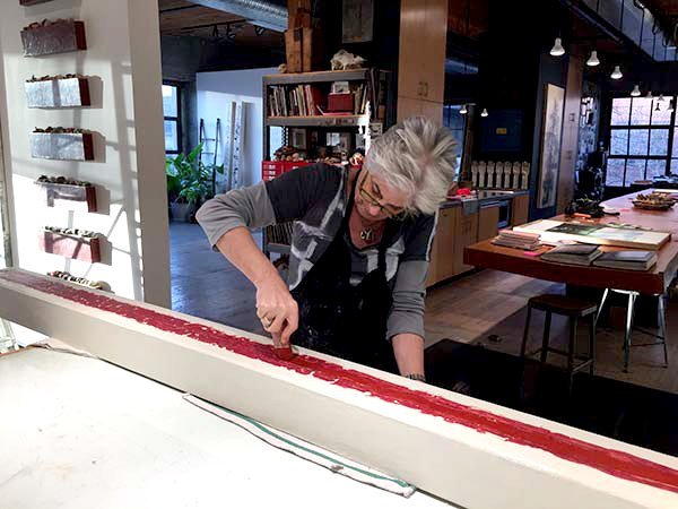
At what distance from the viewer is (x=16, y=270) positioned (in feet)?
6.95

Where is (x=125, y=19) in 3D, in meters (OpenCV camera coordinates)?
(-1.09, -1.20, 2.91)

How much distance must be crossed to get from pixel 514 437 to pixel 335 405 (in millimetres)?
323

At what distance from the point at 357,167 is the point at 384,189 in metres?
0.26

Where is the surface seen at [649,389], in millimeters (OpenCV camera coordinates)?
(1480, 644, 2711)

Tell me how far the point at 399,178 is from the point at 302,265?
17.8 inches

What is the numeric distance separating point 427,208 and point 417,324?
37 centimetres

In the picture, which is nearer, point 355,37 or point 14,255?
point 14,255

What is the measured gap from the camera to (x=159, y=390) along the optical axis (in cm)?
135

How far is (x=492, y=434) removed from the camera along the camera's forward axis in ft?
3.06

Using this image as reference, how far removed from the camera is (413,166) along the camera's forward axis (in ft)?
4.65

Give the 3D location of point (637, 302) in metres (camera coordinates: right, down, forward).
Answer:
(2.50, 0.40, 4.75)

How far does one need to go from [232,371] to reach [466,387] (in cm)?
167

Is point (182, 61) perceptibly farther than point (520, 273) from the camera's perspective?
Yes

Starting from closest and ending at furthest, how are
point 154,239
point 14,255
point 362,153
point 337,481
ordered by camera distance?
point 337,481, point 154,239, point 14,255, point 362,153

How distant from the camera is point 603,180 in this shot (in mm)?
12367

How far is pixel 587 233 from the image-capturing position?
3.87 metres

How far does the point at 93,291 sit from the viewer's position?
5.99 feet

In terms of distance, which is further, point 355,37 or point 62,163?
point 355,37

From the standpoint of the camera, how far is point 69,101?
3.24m

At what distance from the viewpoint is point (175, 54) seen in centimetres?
1034

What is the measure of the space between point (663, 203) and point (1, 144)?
581 cm

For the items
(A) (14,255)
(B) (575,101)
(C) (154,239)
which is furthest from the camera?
(B) (575,101)
